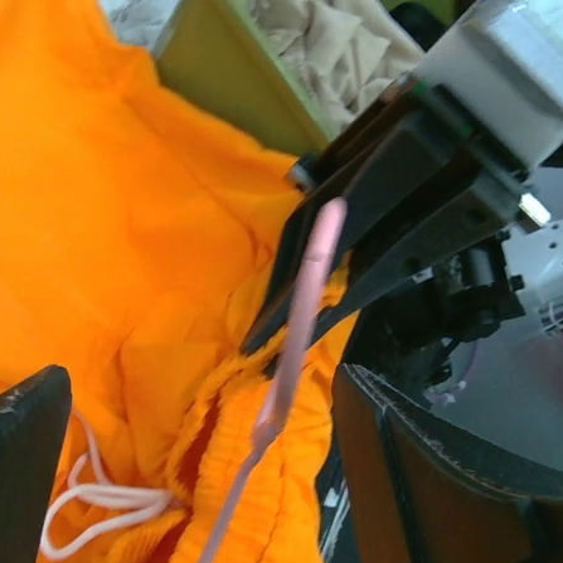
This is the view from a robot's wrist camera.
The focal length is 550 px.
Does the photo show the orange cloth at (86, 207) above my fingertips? yes
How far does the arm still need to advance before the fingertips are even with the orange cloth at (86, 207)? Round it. 22 cm
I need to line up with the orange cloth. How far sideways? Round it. left 9 cm
